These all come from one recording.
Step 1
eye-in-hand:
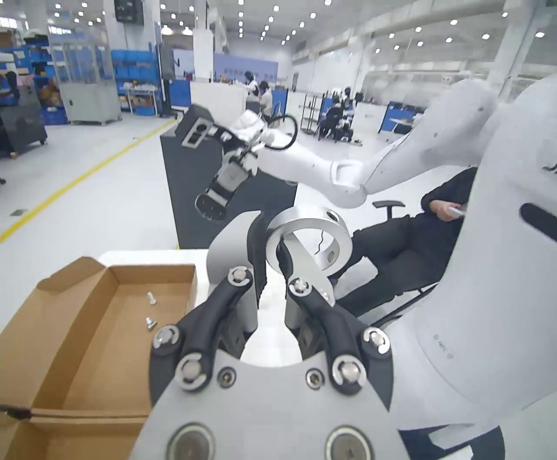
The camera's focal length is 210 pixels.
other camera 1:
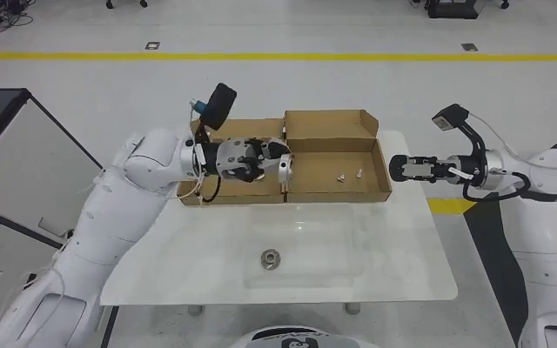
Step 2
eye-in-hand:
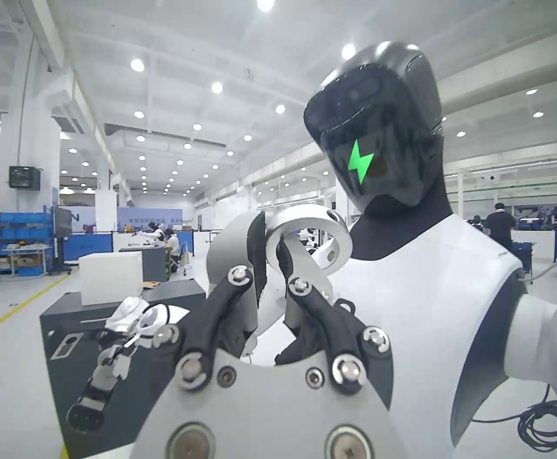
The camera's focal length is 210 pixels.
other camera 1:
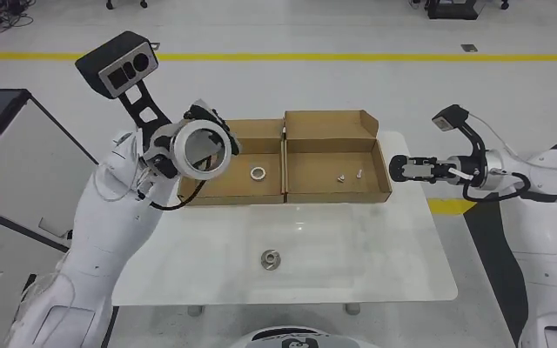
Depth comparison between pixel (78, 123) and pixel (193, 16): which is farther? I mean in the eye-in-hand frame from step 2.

Pixel (78, 123) sits farther back.

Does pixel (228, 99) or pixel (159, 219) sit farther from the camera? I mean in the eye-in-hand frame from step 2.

Pixel (159, 219).

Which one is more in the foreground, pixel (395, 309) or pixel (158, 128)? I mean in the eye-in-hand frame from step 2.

Pixel (395, 309) is the nearer one.

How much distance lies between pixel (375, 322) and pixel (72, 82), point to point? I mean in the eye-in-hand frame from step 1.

They're about 258.8 inches apart.

